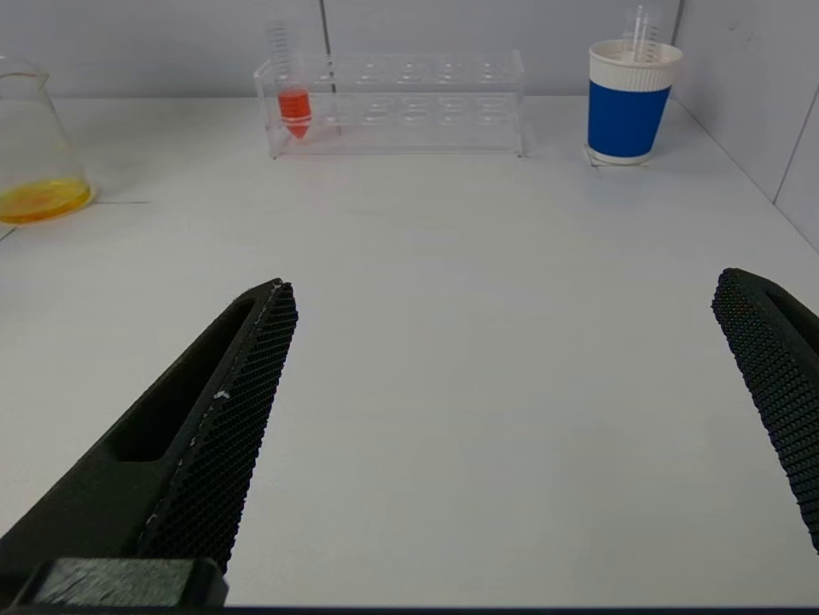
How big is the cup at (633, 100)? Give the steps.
Real size ~ 8.7 cm
Opposite edges: (632, 163), (635, 62)
Apparent size = sqrt((635 - 632)**2 + (163 - 62)**2) = 101 px
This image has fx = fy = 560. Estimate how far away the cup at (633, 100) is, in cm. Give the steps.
Distance from the camera = focal length * real size / apparent size = 560 * 8.7 / 101 = 48.2 cm
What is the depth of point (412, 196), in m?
0.457
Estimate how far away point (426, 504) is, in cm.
23.9
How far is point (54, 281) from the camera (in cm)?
36.8
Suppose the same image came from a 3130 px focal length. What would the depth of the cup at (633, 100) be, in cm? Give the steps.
Distance from the camera = focal length * real size / apparent size = 3130 * 8.7 / 101 = 269.6 cm
